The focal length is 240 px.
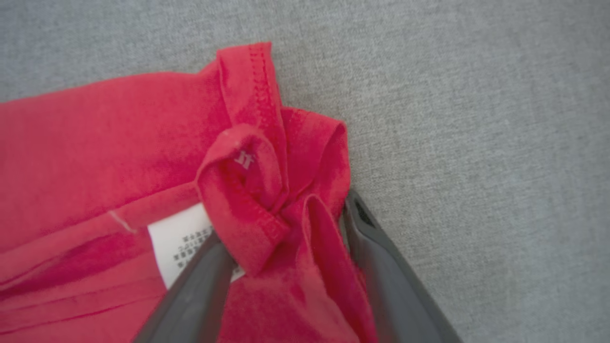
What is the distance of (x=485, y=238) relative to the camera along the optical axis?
0.094 metres

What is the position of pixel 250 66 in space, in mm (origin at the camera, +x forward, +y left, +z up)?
(86, 20, 45)

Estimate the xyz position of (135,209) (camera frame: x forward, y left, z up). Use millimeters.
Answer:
(90, 67, -8)

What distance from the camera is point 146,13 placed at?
101 mm

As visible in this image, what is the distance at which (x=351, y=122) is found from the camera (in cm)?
9.6

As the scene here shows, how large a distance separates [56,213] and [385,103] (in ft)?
0.473

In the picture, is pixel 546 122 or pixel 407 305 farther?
pixel 546 122

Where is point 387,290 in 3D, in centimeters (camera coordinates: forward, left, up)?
(6.6, -2.3, -2.9)

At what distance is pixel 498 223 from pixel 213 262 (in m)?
0.111

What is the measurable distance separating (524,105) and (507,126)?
0.48 inches

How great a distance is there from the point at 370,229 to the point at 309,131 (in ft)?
0.139

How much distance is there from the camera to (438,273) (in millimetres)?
95

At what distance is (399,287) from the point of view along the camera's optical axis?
0.210 ft

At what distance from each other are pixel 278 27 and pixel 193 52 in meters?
0.038

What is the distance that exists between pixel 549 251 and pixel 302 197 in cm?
10.6

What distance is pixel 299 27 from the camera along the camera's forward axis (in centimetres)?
9.8

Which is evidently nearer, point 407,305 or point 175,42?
point 407,305

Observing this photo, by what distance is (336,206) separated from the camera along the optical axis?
0.301 ft

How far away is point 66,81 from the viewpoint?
4.00 inches

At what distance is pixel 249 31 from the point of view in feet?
0.324
